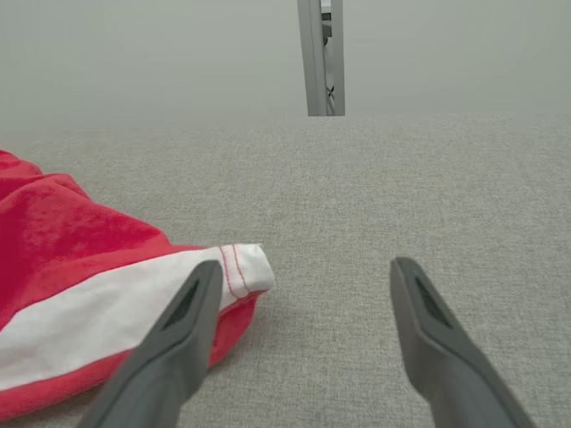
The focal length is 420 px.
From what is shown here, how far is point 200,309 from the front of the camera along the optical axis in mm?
92

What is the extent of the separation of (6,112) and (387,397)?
89.2 cm

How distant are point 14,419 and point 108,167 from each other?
0.218m

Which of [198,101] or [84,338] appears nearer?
[84,338]

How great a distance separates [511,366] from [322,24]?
591mm

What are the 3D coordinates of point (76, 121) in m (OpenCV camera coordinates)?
(-0.390, -0.173, 0.786)

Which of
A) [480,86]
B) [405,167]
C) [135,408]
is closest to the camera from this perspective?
[135,408]

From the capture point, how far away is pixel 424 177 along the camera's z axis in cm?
29.7

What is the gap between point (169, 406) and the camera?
0.253 feet

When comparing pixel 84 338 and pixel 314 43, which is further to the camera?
pixel 314 43

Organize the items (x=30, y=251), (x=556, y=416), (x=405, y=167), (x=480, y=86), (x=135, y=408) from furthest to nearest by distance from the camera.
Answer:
(x=480, y=86)
(x=405, y=167)
(x=30, y=251)
(x=556, y=416)
(x=135, y=408)

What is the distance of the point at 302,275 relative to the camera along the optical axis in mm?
229

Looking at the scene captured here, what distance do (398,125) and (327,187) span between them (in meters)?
0.128

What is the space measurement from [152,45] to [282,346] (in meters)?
0.625

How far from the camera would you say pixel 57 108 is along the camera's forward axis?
0.776 meters

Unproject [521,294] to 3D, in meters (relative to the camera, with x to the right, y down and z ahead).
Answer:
(0.116, 0.040, 0.204)

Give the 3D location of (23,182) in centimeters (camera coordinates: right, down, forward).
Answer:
(-14.4, -1.7, 23.3)

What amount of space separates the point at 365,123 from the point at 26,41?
0.640 m

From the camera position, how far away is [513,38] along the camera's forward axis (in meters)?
0.577

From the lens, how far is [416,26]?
0.599 m

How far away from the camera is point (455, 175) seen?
0.296m

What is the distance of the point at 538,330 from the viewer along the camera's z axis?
0.614 feet

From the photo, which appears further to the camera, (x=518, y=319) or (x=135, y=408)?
(x=518, y=319)
